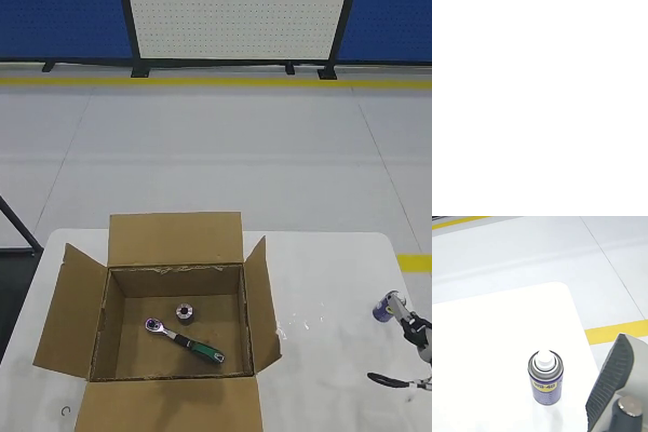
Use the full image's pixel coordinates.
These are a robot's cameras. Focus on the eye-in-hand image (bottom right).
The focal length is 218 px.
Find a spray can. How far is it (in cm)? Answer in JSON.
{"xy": [545, 378], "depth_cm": 26.4}
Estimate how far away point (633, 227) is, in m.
1.581
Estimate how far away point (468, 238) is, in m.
1.867
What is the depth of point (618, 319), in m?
1.152
